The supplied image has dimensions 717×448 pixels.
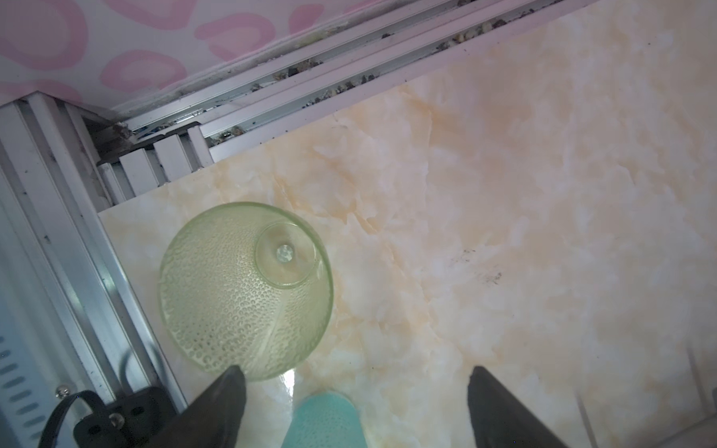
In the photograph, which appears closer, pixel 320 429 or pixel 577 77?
pixel 320 429

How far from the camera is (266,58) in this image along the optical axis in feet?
0.836

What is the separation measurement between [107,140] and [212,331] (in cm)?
22.4

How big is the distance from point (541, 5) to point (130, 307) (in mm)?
426

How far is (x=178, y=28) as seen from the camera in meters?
0.193

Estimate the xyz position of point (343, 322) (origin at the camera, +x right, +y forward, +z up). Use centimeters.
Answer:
(-1.3, 22.2, -7.7)

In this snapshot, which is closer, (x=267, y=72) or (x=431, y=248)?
(x=431, y=248)

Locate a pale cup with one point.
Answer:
(238, 293)

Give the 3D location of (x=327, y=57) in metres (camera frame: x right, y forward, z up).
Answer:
(-0.031, 0.258, 0.149)

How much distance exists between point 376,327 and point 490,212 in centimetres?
13.2

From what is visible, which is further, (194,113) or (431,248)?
(194,113)

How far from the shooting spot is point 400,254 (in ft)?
0.730

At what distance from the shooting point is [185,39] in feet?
0.664

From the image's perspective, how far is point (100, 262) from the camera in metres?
0.205

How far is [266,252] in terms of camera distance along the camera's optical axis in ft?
0.691

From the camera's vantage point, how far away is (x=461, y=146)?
22.1 centimetres

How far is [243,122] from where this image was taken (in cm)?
22.7

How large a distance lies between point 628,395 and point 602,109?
0.795 ft
